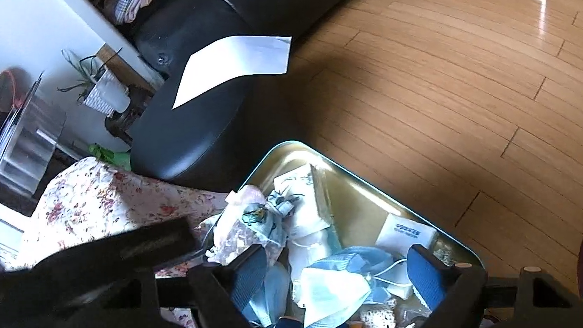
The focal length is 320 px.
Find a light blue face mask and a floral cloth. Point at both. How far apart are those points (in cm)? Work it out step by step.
Light blue face mask: at (336, 284), depth ≈ 24.6 cm
Floral cloth: at (93, 200), depth ≈ 41.1 cm
Gap across the image ≈ 40.9 cm
Depth gap = 41.1 - 24.6 = 16.5 cm
Distance = √(gap across the image² + depth gap²) = √(40.9² + 16.5²) = 44.1 cm
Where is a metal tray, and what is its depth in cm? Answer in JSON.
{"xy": [359, 208], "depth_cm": 34.0}
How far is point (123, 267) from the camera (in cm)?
9.3
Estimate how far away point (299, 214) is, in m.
0.31
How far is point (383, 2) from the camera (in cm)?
95.4
